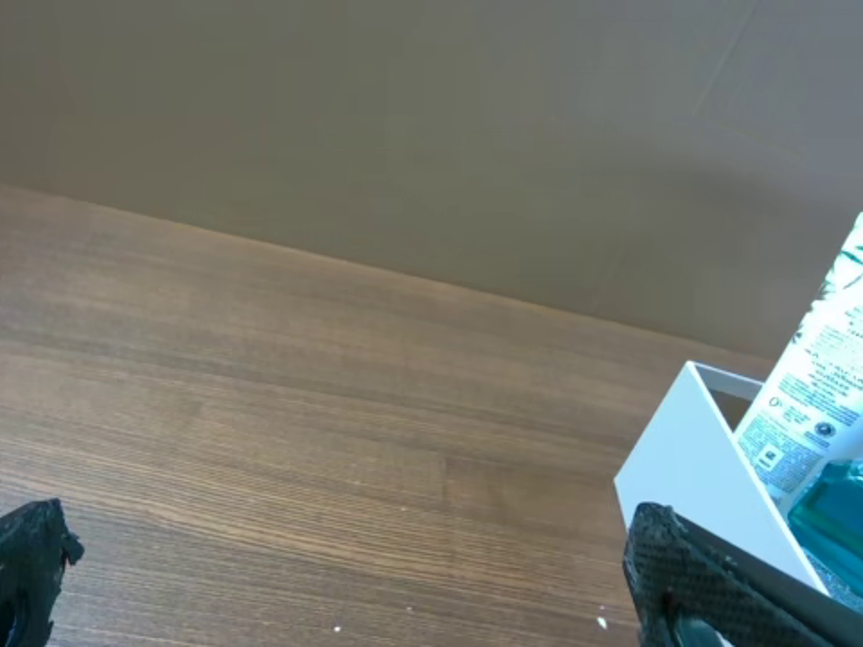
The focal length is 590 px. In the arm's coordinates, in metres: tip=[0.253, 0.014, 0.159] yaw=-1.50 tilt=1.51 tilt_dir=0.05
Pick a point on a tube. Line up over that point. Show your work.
Tube: at (836, 351)
Where the gripper would land: below the image
Gap right in the image ~ 0.263 m
Gap up in the image ~ 0.184 m
Image right, in the arm's axes = (cos(yaw), sin(yaw)) = (cos(-1.50), sin(-1.50)) = (0.071, -0.997)
Image up, in the arm's axes = (-sin(yaw), cos(yaw)) = (0.997, 0.071)
Move = gap right * image right + gap up * image up = 0.263 * (0.071, -0.997) + 0.184 * (0.997, 0.071) = (0.202, -0.249) m
Target = tip + move = (0.253, 0.014) + (0.202, -0.249) = (0.455, -0.235) m
Distance to move = sqrt(0.202**2 + (-0.249)**2) = 0.321 m
Lined up before the move (within 0.02 m)? 0.321 >= 0.02, so no
